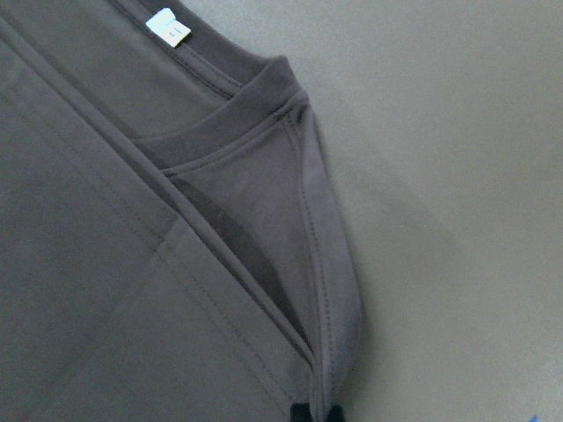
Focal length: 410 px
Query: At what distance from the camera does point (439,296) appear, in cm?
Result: ~18.0 cm
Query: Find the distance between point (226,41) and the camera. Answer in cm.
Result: ~19.3 cm
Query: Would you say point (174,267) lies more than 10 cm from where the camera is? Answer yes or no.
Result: yes
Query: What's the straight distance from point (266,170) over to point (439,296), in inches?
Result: ~3.8 in
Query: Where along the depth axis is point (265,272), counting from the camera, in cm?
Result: ~18.9 cm
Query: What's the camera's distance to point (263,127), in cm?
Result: ~19.2 cm
